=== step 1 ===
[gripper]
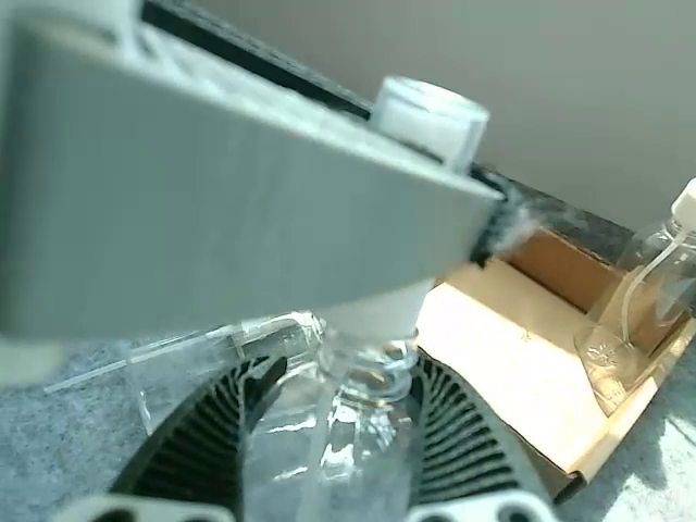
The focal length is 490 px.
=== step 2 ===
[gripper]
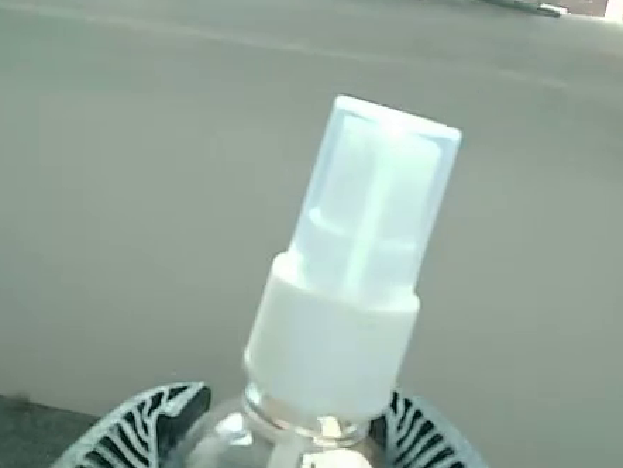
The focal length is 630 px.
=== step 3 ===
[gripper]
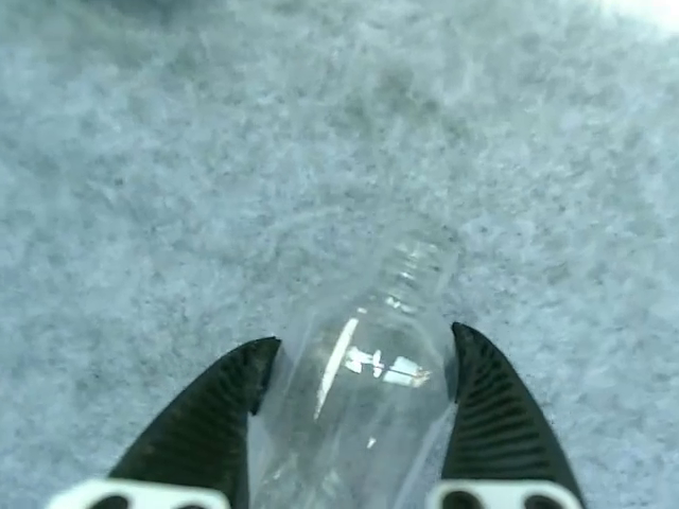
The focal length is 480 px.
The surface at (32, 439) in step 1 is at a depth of 229 millimeters.
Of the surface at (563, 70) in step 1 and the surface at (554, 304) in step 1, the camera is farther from the surface at (563, 70) in step 1.
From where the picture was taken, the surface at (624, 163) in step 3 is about 110 millimeters away.
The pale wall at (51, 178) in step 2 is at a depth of 365 millimeters.
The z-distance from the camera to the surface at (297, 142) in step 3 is 109 millimeters.
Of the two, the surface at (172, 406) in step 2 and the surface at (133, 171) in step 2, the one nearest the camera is the surface at (172, 406) in step 2.
